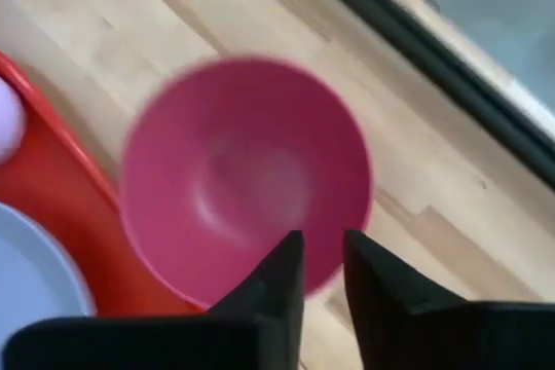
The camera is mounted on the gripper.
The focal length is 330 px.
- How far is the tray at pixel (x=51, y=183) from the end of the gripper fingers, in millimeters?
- The tray at pixel (x=51, y=183) sits 269 millimetres from the gripper's fingertips.
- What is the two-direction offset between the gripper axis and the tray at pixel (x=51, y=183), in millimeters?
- The in-plane displacement from the gripper axis to the tray at pixel (x=51, y=183) amounts to 210 millimetres left and 39 millimetres down.
